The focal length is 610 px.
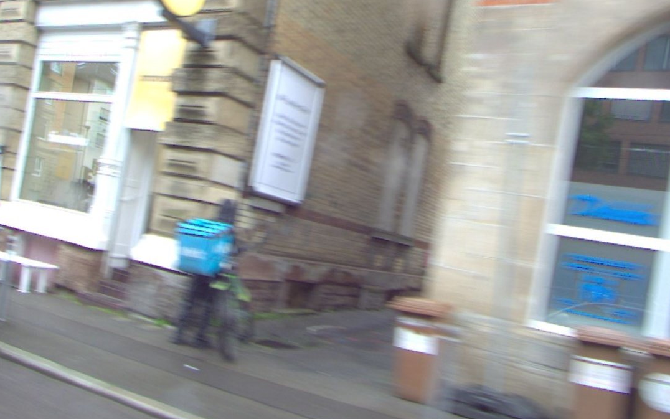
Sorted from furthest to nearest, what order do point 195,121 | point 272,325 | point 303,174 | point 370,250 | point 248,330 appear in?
point 370,250
point 303,174
point 272,325
point 195,121
point 248,330

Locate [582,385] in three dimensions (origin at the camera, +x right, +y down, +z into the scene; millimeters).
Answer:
(1964, 1359, 5051)

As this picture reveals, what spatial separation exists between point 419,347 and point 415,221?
8.39 metres

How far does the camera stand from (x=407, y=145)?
510 inches

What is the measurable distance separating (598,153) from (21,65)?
9.42m

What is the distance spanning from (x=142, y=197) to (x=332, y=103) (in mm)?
3341

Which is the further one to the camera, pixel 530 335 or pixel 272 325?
pixel 272 325

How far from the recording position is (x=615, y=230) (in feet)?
19.1

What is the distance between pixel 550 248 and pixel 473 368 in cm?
132

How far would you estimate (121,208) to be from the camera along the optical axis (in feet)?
29.1

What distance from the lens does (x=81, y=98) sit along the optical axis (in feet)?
30.7

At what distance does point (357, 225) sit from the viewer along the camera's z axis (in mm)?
11437

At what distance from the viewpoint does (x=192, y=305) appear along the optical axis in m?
6.35

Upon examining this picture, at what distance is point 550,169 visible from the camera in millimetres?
5894

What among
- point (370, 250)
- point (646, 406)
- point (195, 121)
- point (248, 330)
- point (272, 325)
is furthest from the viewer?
point (370, 250)

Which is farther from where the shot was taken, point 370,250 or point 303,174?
point 370,250

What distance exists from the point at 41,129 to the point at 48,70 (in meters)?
0.96

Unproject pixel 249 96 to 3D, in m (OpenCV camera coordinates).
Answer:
(-1.13, -1.41, 8.01)

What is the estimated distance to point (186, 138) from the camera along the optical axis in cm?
780

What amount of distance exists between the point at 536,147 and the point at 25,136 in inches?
317

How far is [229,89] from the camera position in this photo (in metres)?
7.66

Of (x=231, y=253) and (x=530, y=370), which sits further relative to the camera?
(x=231, y=253)

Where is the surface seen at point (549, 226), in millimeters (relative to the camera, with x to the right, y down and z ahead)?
(2010, 158, 6009)
